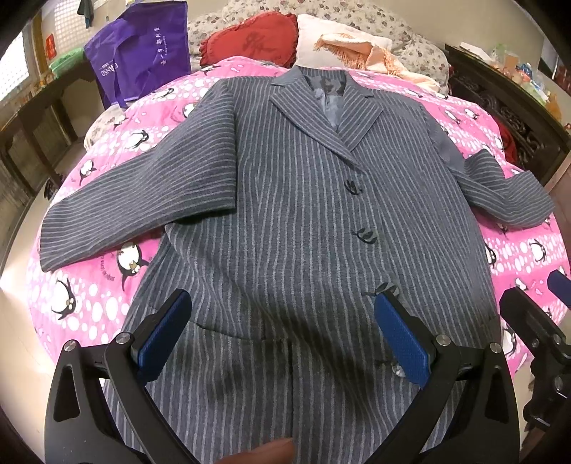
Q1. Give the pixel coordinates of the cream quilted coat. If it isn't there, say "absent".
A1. absent

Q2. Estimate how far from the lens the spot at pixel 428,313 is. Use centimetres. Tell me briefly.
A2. 16.1 cm or so.

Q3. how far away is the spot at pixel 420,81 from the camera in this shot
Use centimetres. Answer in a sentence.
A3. It's about 51.5 cm away.

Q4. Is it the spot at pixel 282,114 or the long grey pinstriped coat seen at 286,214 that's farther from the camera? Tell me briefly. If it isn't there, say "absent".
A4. The spot at pixel 282,114.

